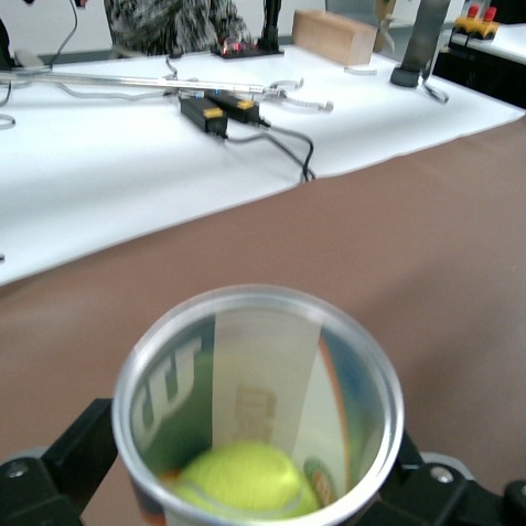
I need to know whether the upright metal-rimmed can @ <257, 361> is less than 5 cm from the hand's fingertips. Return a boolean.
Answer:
True
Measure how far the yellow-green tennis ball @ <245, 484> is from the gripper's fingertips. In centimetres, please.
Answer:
2.3 cm.
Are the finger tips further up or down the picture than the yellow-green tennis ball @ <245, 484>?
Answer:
Up.
